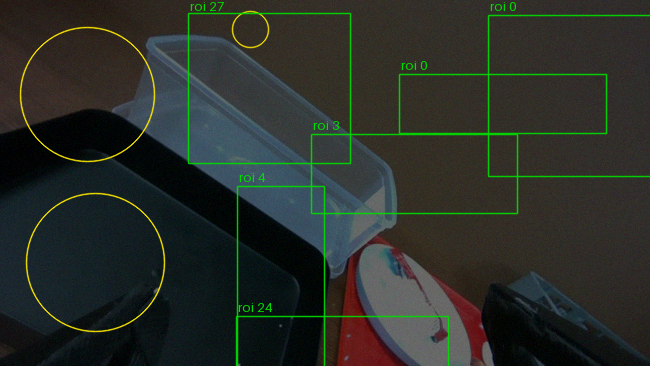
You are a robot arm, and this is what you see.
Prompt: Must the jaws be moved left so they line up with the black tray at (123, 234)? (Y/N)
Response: Y

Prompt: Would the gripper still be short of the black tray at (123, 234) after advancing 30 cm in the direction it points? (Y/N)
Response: N

